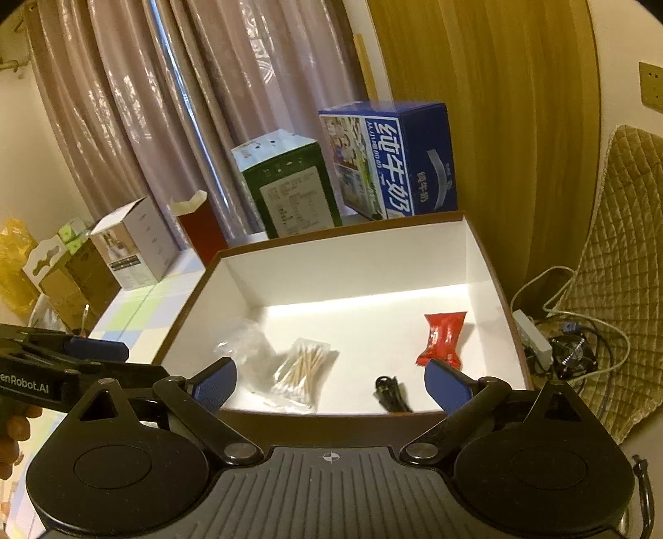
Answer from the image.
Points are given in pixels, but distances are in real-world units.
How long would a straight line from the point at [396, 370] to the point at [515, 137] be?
The distance is about 52.8 centimetres.
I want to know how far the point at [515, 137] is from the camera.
Roughly 49.9 centimetres.
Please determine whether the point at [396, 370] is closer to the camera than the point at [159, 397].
No
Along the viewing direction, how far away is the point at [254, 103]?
Roughly 121.2 centimetres.
